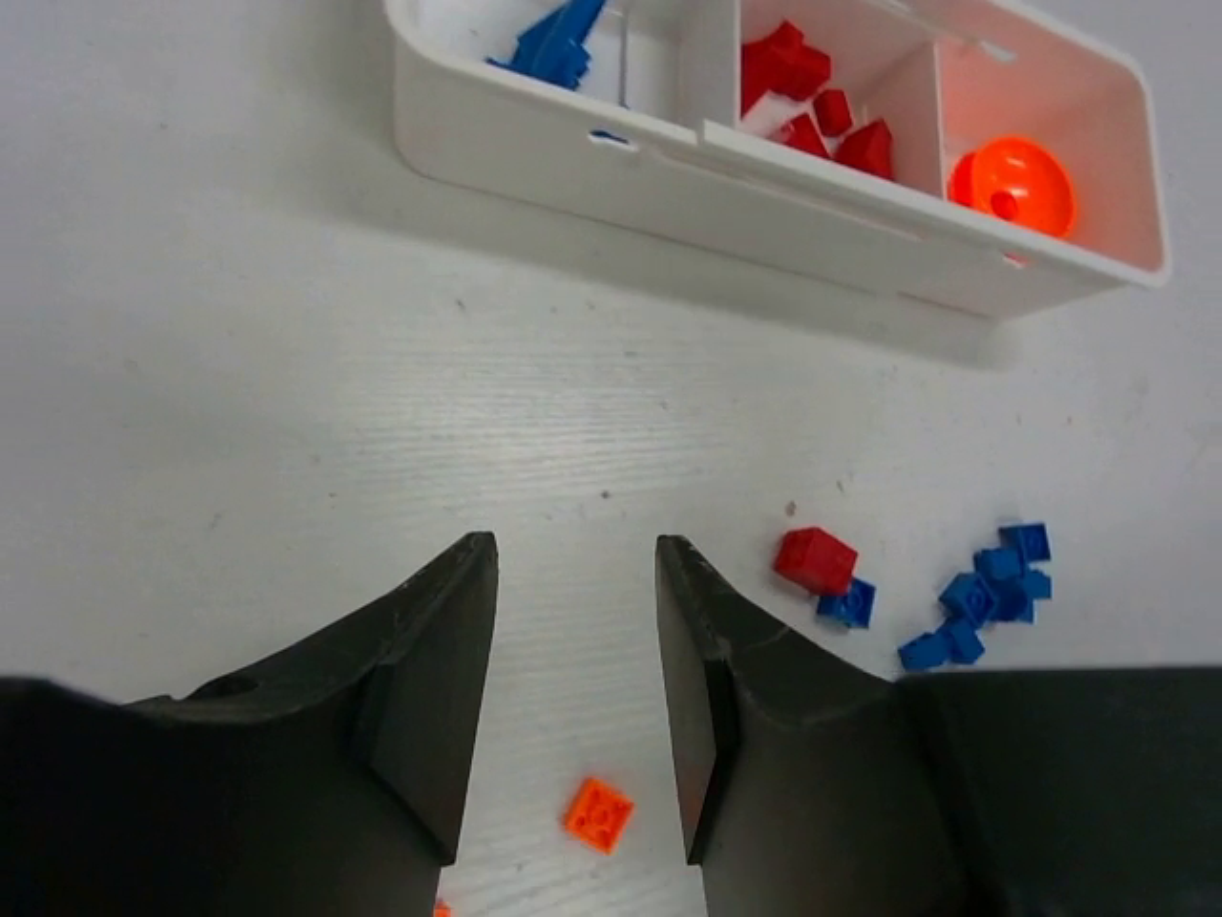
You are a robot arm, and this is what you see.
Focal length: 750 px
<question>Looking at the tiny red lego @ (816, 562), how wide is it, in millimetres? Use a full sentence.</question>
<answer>Edge to edge, the tiny red lego @ (816, 562) spans 26 mm.</answer>
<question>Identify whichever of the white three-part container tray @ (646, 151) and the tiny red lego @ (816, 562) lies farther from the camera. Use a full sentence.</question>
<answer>Out of the white three-part container tray @ (646, 151) and the tiny red lego @ (816, 562), the one further from the camera is the tiny red lego.</answer>
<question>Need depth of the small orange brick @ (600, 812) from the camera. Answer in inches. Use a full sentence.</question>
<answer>In this image, the depth of the small orange brick @ (600, 812) is roughly 8.5 in.</answer>
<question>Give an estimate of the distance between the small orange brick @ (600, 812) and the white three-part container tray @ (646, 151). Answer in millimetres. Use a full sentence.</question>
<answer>The distance of the small orange brick @ (600, 812) from the white three-part container tray @ (646, 151) is about 188 mm.</answer>
